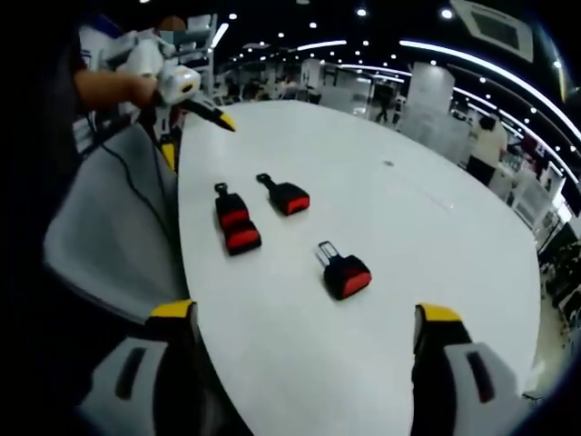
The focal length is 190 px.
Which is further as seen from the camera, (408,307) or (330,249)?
(330,249)

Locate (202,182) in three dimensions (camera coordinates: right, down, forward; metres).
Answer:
(-0.221, -0.094, 0.408)

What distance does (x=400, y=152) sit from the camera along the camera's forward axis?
712 mm

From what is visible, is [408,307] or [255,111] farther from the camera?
[255,111]

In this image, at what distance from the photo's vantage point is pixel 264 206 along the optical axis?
1.152 feet

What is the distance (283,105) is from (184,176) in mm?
1292

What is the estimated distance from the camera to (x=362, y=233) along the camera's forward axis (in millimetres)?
314

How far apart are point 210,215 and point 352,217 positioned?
26.1cm

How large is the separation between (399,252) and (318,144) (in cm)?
48.7

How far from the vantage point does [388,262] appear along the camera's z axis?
0.269 m

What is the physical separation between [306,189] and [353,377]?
0.351 m

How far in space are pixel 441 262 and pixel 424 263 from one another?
0.048 metres

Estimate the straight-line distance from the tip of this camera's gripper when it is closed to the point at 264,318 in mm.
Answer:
97

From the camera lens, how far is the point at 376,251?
28.6 centimetres

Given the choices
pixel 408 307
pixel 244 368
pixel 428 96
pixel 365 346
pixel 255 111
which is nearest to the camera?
pixel 244 368

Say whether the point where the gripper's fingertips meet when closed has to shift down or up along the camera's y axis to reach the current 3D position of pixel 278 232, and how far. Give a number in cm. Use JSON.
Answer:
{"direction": "up", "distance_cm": 4.6}

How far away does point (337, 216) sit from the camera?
34.3 centimetres

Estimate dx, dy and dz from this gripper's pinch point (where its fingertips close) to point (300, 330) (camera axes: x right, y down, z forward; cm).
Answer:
(0.0, 5.9, 6.5)

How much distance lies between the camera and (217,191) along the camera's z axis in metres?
0.372

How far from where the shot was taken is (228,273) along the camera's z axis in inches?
9.39

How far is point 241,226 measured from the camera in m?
0.270

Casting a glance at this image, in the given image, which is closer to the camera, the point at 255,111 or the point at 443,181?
the point at 443,181

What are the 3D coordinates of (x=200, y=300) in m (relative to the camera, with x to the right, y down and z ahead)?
(-0.121, 0.098, 0.204)

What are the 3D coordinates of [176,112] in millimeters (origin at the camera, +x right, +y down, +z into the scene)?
(-239, -219, 281)

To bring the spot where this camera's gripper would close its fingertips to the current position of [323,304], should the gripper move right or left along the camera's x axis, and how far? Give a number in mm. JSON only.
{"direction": "right", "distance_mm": 29}

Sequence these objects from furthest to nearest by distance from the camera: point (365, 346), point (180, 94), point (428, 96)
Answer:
point (428, 96), point (180, 94), point (365, 346)

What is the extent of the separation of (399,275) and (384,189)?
0.255m
